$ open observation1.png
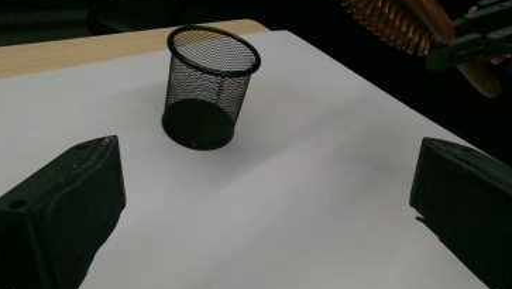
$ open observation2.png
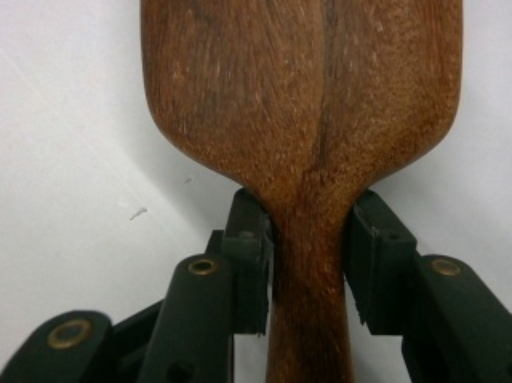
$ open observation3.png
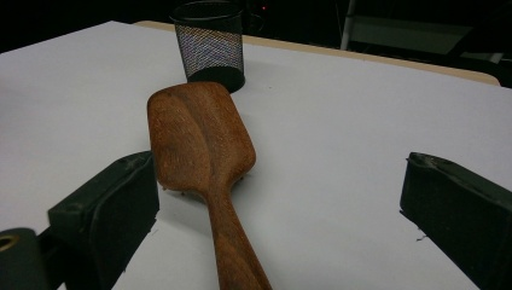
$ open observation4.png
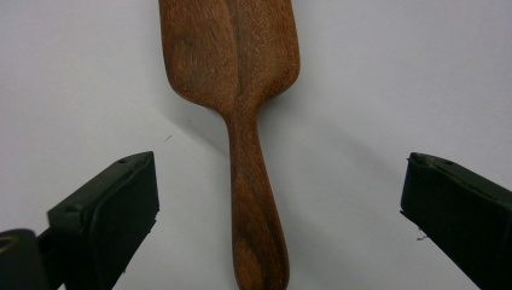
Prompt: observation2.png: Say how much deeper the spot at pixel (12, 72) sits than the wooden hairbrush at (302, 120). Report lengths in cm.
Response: roughly 5 cm

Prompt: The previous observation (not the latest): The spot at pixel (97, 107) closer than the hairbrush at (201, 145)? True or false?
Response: false

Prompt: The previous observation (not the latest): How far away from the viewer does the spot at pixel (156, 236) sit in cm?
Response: roughly 19 cm

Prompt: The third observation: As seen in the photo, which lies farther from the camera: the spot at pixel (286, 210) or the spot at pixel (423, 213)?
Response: the spot at pixel (286, 210)

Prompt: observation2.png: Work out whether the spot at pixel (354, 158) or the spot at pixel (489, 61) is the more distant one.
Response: the spot at pixel (489, 61)

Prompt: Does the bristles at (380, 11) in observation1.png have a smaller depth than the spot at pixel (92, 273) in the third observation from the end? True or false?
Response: false

